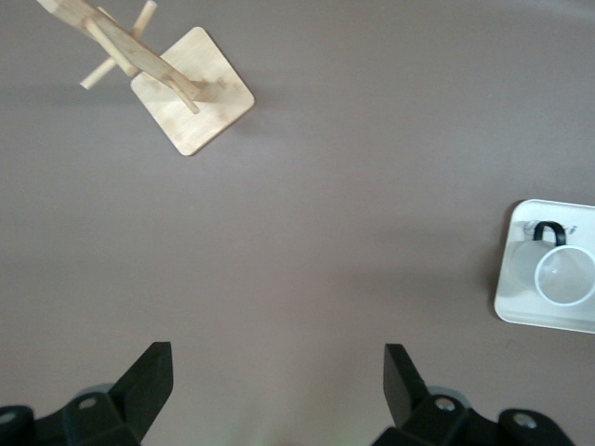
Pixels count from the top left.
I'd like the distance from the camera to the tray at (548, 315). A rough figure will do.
0.64 meters

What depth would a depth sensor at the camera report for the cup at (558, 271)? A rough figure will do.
0.62 meters

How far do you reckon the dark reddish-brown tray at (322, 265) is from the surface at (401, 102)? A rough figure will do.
I can't tell, because I don't see any dark reddish-brown tray.

